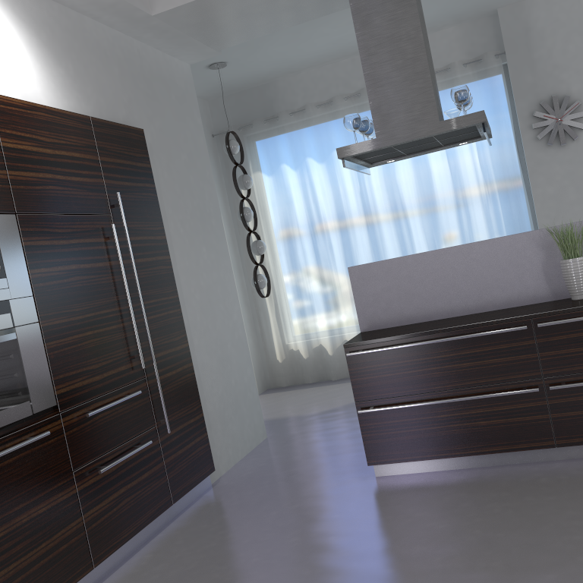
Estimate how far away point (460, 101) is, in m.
4.383
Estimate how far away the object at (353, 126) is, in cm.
464.4
